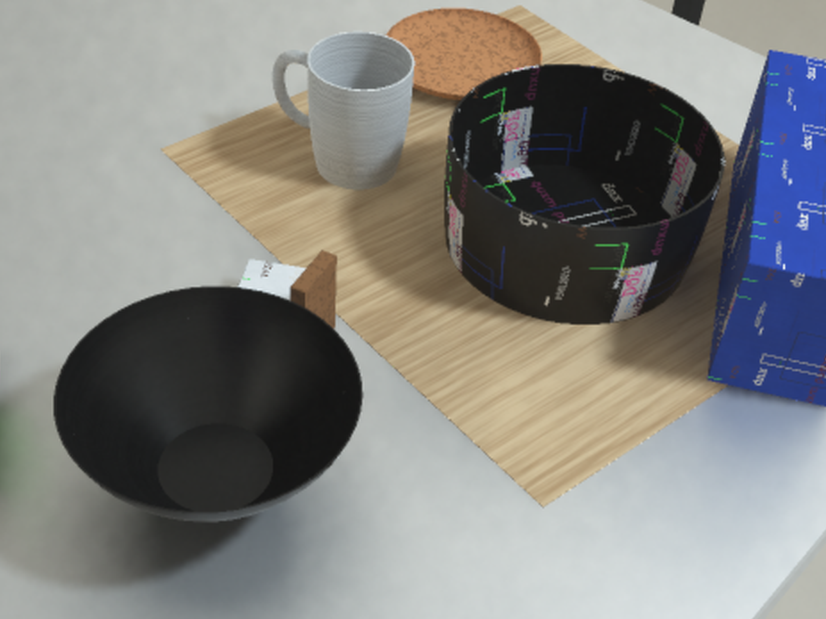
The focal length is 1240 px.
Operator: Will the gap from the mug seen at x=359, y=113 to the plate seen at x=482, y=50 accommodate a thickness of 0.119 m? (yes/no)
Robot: no
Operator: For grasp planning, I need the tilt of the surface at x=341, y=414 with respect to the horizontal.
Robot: approximately 58°
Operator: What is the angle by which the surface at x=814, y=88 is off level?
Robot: approximately 0°
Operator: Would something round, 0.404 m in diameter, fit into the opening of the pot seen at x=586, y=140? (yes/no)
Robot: no
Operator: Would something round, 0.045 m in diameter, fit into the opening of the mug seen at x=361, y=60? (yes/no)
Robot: yes
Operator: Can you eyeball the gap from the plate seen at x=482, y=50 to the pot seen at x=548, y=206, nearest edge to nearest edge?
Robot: approximately 0.079 m
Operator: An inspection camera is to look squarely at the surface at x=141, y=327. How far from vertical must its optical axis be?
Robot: approximately 60°
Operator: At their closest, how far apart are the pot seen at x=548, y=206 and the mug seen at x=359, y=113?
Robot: approximately 0.044 m
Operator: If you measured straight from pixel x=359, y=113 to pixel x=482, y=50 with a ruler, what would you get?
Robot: approximately 0.250 m
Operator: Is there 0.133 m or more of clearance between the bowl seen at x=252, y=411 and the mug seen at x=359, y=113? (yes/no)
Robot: yes
